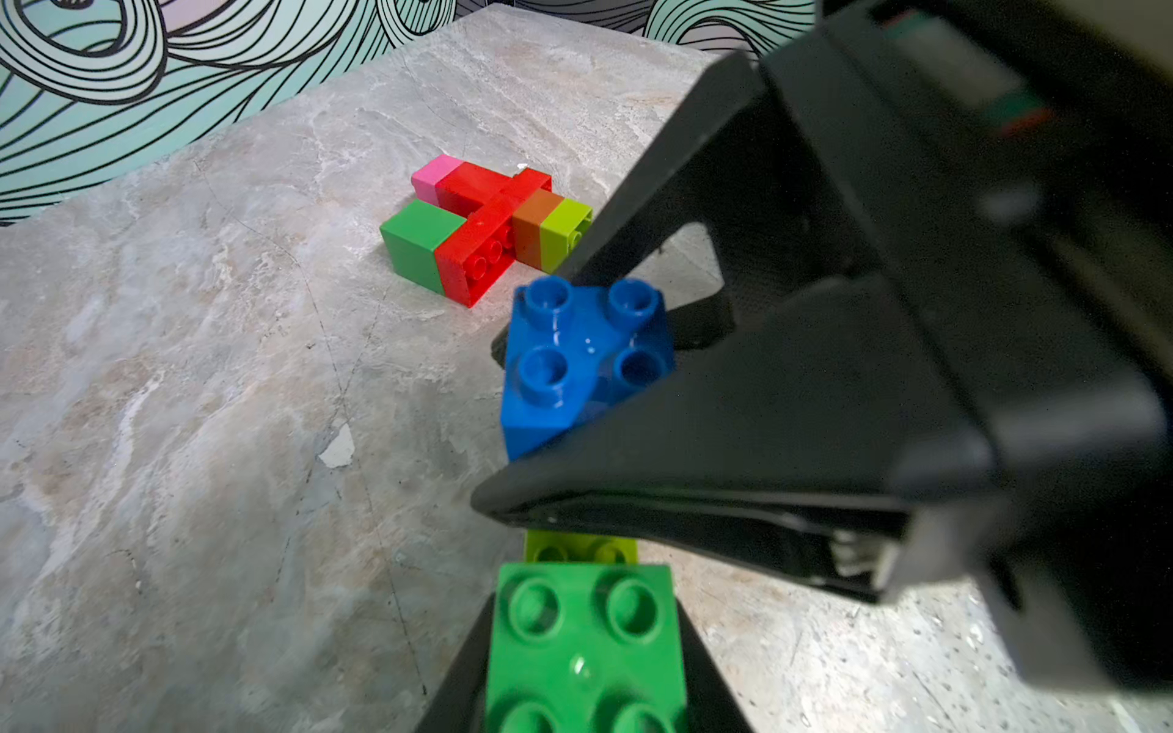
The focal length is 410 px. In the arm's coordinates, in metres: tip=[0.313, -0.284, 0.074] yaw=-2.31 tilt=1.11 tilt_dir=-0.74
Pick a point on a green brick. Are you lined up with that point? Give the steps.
Green brick: pixel (583, 653)
Going straight down, the gripper lands at: (579, 606)
Gap right in the image ≈ 0.001 m
Gap up in the image ≈ -0.011 m
Image right, in the arm's axes = (cos(yaw), sin(yaw)) = (cos(-2.31), sin(-2.31)) = (-0.674, -0.739)
Image up, in the arm's axes = (-sin(yaw), cos(yaw)) = (0.739, -0.674)
Move = gap right * image right + gap up * image up = 0.001 * (-0.674, -0.739) + (-0.011) * (0.739, -0.674) = (-0.009, 0.007) m
Goal = tip + move = (0.313, -0.284) + (-0.009, 0.007) = (0.304, -0.277) m
Length of the move = sqrt((-0.009)^2 + 0.007^2) = 0.011 m
Lined up (within 0.02 m)? 0.011 < 0.02, so yes
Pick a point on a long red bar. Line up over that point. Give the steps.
Long red bar: pixel (486, 244)
Going straight down, the gripper lands at: (579, 606)
Gap right in the image ≈ -0.053 m
Gap up in the image ≈ 0.182 m
Image right, in the arm's axes = (cos(yaw), sin(yaw)) = (cos(-2.31), sin(-2.31)) = (-0.674, -0.739)
Image up, in the arm's axes = (-sin(yaw), cos(yaw)) = (0.739, -0.674)
Move = gap right * image right + gap up * image up = -0.053 * (-0.674, -0.739) + 0.182 * (0.739, -0.674) = (0.170, -0.084) m
Goal = tip + move = (0.313, -0.284) + (0.170, -0.084) = (0.483, -0.368) m
Length of the move = sqrt(0.170^2 + (-0.084)^2) = 0.190 m
Lined up before moving (within 0.02 m)? 0.190 >= 0.02, so no
